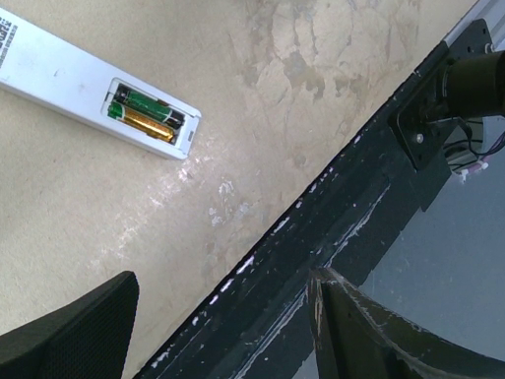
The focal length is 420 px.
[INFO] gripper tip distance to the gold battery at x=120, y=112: 145mm
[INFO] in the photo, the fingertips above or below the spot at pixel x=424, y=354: above
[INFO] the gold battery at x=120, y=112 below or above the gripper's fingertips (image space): above
